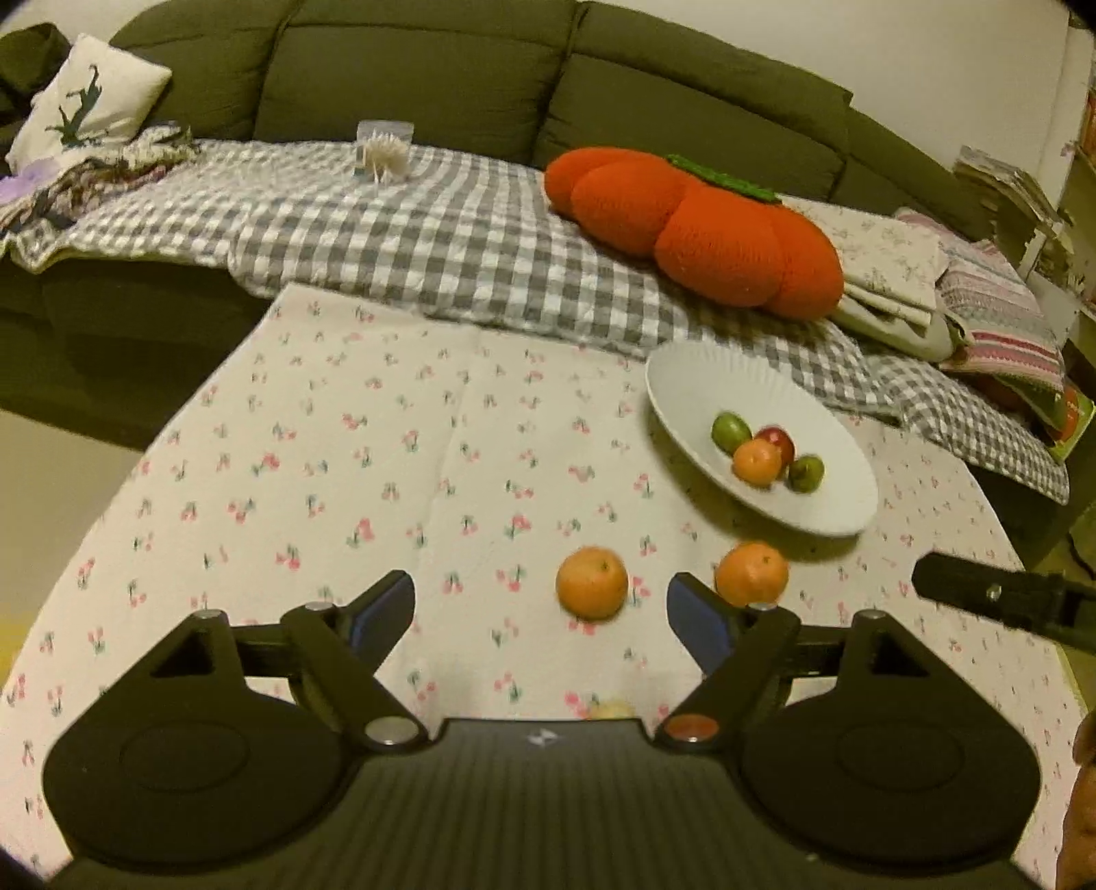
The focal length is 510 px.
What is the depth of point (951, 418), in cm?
50.7
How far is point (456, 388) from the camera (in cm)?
36.2
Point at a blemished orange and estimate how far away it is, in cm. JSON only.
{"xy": [591, 579], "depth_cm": 23.7}
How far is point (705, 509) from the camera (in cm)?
32.1
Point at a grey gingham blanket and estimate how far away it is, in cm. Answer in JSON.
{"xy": [466, 242], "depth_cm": 42.6}
